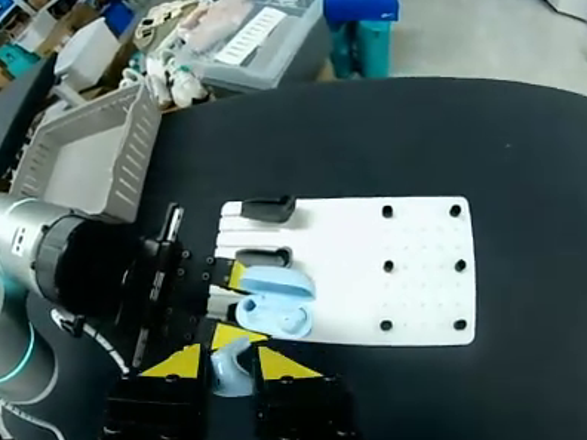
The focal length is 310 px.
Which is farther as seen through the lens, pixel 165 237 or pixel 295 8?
pixel 295 8

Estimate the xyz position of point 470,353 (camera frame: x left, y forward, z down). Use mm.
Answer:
(-192, 269, 133)

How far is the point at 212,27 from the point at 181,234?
0.72 m

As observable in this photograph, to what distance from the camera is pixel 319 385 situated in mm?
85

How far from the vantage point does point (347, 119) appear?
0.40m

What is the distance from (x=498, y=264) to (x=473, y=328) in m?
0.08

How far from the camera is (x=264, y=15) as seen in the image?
0.70 meters

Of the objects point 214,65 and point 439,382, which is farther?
point 214,65

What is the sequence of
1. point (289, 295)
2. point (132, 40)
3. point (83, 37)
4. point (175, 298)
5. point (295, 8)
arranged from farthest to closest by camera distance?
point (132, 40), point (83, 37), point (295, 8), point (175, 298), point (289, 295)

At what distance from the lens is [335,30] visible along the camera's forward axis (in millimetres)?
1164

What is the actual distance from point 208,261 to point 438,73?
156.1cm

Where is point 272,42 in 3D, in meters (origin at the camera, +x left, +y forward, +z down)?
(0.034, 0.669, -0.429)

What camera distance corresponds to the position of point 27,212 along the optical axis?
0.22m

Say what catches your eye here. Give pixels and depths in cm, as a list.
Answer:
- small pale earbud (229, 369): 9.2 cm

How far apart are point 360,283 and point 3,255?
0.36m

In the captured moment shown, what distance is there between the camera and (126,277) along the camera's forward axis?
21.1 centimetres

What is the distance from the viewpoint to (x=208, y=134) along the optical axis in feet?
1.49

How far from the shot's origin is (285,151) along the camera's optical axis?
16.00 inches
